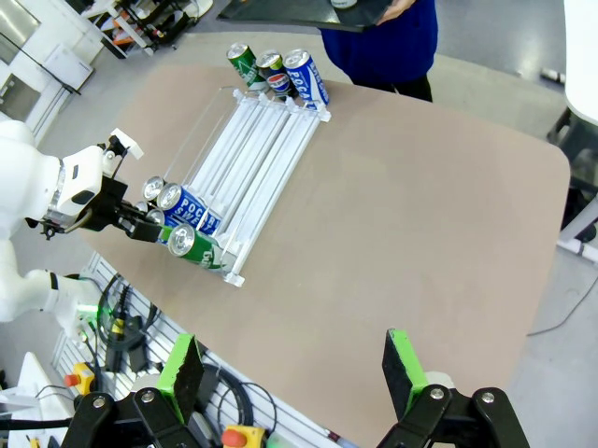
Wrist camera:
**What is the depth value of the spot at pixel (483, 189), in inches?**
19.9 inches

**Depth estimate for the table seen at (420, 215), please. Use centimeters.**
53.1 centimeters

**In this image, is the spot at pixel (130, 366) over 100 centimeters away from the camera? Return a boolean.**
False

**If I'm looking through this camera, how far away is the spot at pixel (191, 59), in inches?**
95.1 inches

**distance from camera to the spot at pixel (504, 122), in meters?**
1.414 meters

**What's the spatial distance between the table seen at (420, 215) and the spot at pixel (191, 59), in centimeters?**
256.8 centimeters

